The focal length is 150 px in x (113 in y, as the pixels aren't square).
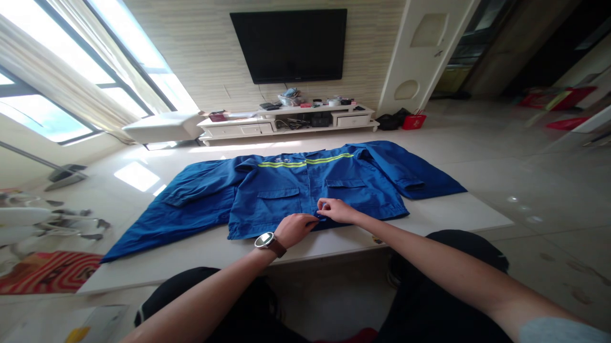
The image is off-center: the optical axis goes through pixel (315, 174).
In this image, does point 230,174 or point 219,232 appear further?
point 230,174

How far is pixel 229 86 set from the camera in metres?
1.780

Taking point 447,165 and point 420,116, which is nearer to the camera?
point 447,165

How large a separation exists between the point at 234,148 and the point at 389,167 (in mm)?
1832

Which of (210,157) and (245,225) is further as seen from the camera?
(210,157)

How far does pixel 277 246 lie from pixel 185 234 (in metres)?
0.349

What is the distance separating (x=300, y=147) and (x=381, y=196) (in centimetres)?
147.5

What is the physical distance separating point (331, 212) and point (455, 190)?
0.524 metres

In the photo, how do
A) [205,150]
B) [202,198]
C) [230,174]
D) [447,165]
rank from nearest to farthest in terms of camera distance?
[202,198]
[230,174]
[447,165]
[205,150]

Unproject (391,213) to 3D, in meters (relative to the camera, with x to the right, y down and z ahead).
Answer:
(0.244, 0.168, 0.475)

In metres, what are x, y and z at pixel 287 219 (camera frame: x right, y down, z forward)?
(-0.068, 0.151, 0.369)

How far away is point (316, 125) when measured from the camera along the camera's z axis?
181.4 centimetres

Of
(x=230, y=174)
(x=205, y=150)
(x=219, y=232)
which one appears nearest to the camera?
(x=219, y=232)

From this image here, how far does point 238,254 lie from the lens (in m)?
0.409

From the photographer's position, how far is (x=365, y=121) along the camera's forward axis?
1.821 m

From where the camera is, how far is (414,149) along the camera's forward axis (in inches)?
65.13

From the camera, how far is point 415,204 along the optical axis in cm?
52.4

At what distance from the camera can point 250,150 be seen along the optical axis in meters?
1.838

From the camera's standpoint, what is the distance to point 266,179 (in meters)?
0.676

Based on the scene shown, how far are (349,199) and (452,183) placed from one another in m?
0.437

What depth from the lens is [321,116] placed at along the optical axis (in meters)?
1.748

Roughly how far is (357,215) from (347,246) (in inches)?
6.21

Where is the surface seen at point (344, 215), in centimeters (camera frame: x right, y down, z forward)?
(7.3, 13.5, 36.4)
